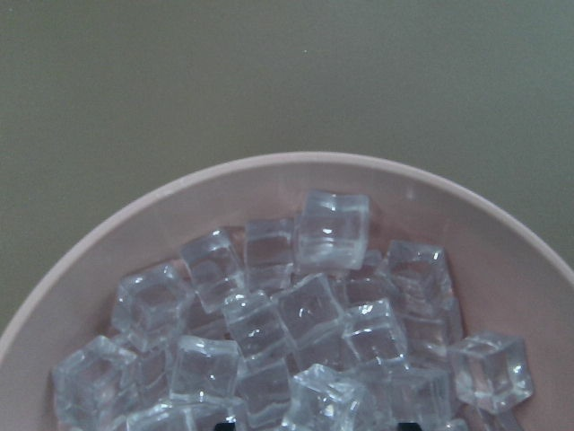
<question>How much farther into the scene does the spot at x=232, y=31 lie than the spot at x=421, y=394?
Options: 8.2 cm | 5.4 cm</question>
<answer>8.2 cm</answer>
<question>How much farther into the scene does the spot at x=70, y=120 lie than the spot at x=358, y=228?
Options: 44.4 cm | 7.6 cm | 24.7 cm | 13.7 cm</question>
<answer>7.6 cm</answer>
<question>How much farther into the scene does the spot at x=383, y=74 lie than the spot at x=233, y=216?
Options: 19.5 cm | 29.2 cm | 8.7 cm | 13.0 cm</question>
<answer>8.7 cm</answer>
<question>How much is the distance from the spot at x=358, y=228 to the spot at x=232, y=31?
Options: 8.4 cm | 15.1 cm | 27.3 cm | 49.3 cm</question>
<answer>15.1 cm</answer>
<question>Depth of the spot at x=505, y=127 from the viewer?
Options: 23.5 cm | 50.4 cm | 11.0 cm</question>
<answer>23.5 cm</answer>
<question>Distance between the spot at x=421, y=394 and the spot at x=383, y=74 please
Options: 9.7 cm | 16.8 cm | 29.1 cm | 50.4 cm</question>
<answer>16.8 cm</answer>
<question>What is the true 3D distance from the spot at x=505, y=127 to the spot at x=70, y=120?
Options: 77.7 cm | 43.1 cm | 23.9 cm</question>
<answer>23.9 cm</answer>
